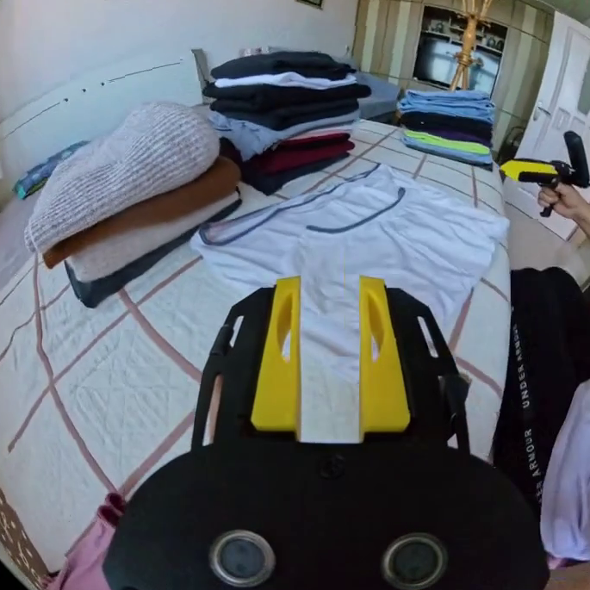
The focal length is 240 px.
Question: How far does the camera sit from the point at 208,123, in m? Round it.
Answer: Around 0.34 m

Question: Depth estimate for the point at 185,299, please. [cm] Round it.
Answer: Around 37 cm

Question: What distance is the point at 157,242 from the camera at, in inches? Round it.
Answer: Around 15 in

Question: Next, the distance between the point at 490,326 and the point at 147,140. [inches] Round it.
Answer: Around 25 in

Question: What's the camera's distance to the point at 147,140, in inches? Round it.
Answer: Around 12 in

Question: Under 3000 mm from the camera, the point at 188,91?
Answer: Yes

